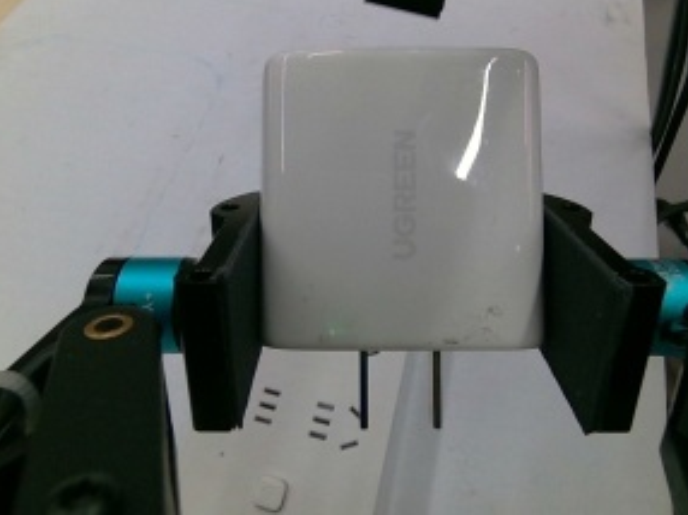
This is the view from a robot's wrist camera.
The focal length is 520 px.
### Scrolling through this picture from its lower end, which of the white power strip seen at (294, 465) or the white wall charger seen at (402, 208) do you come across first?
the white power strip

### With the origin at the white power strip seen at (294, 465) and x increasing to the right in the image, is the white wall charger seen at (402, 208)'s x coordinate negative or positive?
positive

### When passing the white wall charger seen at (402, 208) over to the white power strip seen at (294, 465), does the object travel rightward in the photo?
no

